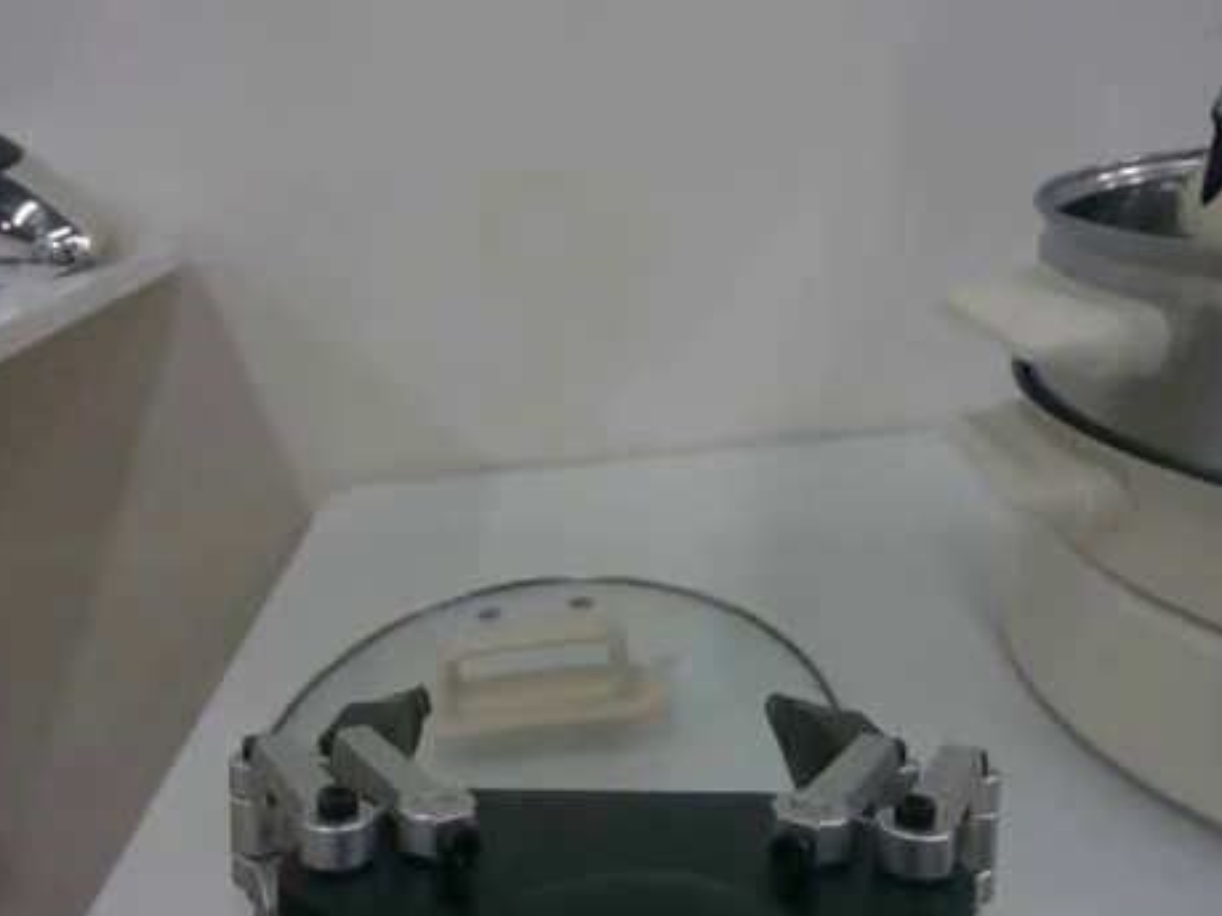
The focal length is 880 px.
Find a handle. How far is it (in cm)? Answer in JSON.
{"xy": [1082, 331], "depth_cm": 28.6}
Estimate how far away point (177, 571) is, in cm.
76.3
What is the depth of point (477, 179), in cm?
61.9
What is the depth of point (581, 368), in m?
0.678
